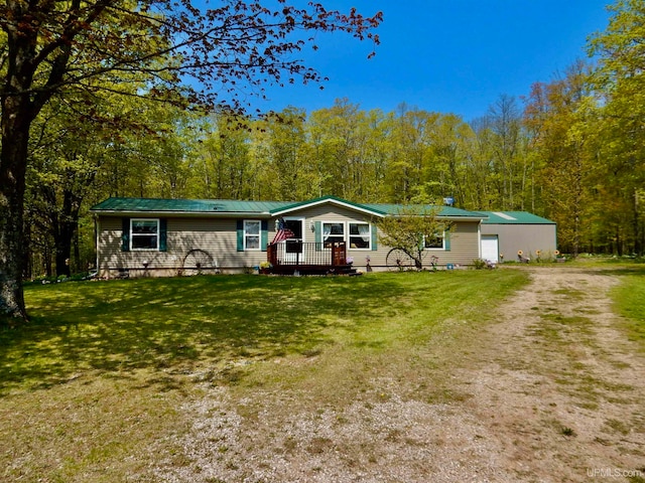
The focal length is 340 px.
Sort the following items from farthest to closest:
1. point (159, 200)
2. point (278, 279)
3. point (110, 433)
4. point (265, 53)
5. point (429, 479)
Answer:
point (159, 200), point (278, 279), point (265, 53), point (110, 433), point (429, 479)

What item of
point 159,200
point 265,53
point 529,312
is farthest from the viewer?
point 159,200

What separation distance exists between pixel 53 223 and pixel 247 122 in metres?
15.0

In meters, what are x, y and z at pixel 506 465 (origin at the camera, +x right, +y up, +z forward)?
(1.20, -1.47, 2.25)

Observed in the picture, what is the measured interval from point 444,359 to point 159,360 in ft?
12.0

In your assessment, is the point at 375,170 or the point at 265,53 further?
the point at 375,170

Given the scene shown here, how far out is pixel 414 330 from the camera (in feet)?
19.1

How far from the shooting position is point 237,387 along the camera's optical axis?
11.8 feet

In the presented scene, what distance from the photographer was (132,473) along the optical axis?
2205 millimetres

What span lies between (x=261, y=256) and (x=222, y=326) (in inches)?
358

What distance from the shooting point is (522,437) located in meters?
2.57

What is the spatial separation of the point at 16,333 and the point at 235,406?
4.48 metres

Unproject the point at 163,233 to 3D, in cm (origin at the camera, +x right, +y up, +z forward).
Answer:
(-653, 31, 1411)

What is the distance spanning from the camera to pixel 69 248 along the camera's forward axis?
17078 mm

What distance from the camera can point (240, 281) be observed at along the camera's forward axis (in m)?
11.7

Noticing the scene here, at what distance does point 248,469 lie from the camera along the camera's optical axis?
2.25 m

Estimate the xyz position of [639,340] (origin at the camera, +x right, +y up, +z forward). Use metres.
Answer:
(4.45, -1.39, 4.82)

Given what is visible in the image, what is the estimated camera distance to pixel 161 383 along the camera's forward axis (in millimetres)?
3684

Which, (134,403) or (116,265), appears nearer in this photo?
(134,403)

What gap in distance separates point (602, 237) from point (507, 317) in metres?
31.7

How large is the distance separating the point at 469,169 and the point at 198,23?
3125cm

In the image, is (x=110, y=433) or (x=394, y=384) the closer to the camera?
(x=110, y=433)

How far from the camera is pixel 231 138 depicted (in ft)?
93.6
